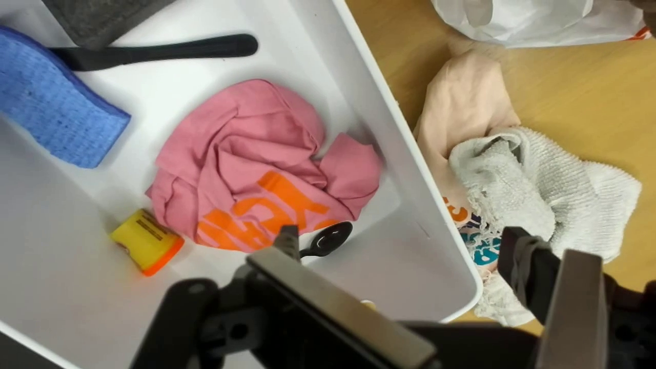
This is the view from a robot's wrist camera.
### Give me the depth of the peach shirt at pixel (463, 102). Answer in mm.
359

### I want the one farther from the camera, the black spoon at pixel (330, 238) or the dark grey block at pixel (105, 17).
black spoon

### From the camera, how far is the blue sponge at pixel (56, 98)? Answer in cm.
30.7

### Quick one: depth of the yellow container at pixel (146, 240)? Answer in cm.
36.7

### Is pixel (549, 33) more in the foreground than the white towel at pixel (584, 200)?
Yes.

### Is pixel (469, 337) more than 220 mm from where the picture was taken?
No.

